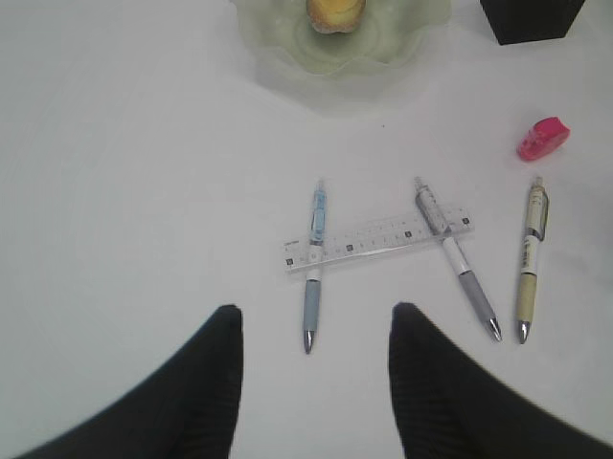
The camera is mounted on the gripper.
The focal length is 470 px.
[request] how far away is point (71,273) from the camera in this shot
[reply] 38.9 cm
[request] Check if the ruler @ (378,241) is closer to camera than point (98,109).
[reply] Yes
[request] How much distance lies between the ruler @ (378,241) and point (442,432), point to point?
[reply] 30.9 cm
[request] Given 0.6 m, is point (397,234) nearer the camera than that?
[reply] Yes
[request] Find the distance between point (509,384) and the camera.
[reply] 34.2 cm
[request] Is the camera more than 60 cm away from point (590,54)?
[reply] No
